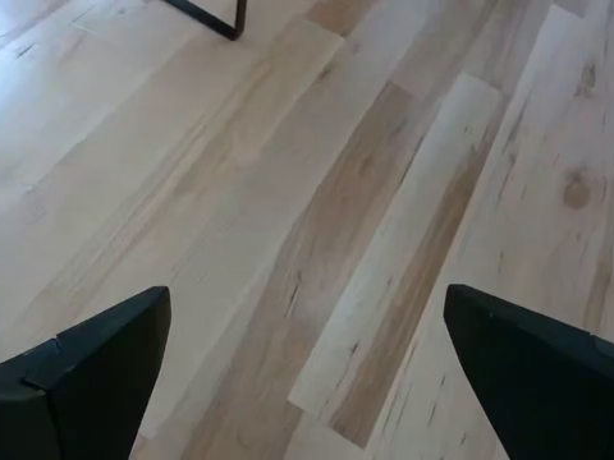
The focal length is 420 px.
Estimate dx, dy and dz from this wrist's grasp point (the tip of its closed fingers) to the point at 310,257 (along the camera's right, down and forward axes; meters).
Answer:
(0.000, -0.004, 0.128)

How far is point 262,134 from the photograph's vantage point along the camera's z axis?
0.879 ft

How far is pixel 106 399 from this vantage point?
0.071 m

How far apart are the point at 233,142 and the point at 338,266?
10.2 cm

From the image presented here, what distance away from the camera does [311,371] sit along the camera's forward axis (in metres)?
0.211

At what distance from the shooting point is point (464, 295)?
0.329 feet

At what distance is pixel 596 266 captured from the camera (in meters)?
0.278

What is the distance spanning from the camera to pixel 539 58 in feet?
1.185

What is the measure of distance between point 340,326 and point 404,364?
0.039 meters

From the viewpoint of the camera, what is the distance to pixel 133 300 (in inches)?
3.59

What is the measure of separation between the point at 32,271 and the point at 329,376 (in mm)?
161

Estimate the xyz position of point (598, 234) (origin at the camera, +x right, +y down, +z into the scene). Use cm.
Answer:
(19.3, 0.3, 29.0)

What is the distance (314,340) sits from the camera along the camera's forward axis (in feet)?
0.716

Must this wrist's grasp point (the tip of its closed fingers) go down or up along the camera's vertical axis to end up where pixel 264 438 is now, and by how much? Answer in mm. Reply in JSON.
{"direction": "down", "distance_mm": 79}

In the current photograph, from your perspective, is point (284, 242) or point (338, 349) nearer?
point (338, 349)

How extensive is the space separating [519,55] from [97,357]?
396mm

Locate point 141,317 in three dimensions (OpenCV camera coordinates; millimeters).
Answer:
(-35, 18, 84)

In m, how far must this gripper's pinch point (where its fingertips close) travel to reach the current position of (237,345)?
0.112

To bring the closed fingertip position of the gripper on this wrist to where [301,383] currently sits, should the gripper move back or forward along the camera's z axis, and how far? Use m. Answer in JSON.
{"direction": "forward", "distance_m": 0.097}

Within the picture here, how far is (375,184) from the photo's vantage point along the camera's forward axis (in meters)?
0.269

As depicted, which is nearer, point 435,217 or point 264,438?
point 264,438

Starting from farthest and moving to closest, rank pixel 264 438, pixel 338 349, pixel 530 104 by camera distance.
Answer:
pixel 530 104 → pixel 338 349 → pixel 264 438

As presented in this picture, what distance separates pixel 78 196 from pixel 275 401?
15.5 centimetres

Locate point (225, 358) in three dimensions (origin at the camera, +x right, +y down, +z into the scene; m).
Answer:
(-0.041, 0.064, 0.204)

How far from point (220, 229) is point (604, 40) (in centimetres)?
39.0

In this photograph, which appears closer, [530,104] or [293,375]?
[293,375]

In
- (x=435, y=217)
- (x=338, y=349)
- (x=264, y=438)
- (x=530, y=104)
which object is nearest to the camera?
(x=264, y=438)
